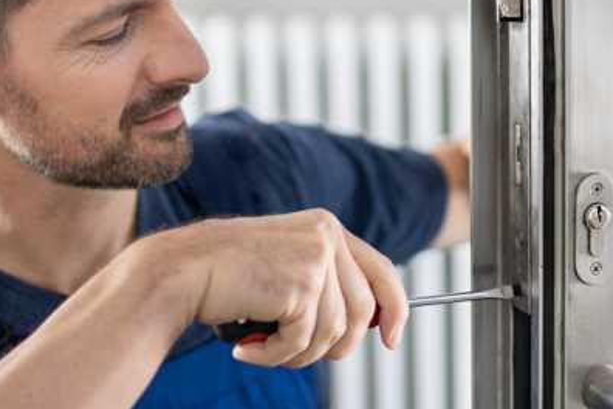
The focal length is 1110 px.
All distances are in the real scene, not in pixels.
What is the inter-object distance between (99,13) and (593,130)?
0.84ft

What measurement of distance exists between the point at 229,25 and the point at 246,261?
2.15 ft

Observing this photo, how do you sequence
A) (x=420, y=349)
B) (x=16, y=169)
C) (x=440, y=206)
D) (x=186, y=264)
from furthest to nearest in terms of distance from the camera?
(x=420, y=349)
(x=440, y=206)
(x=16, y=169)
(x=186, y=264)

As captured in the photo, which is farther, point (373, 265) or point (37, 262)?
point (37, 262)

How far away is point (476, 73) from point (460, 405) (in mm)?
766

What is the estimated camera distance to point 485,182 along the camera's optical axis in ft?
1.94

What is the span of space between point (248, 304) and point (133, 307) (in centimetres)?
5

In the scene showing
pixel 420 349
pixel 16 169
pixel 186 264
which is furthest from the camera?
pixel 420 349

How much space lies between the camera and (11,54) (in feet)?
1.88

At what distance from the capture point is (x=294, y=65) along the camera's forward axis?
3.88ft

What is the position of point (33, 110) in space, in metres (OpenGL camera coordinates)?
(-0.14, 0.05, -0.59)

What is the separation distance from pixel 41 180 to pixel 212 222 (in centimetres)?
15

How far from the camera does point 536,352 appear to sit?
58 cm

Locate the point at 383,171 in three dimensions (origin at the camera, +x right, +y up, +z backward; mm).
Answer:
(61, 27, -884)

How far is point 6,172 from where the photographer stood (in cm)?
66

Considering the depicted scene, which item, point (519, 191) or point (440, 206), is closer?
point (519, 191)

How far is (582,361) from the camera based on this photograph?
574 mm

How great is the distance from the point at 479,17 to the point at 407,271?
0.71 metres

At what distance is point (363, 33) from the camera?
3.93 ft

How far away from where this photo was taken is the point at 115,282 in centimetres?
53

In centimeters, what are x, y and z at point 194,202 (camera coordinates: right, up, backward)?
(-8, 0, -76)

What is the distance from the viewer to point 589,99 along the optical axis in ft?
1.79

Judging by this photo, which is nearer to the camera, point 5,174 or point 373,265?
point 373,265
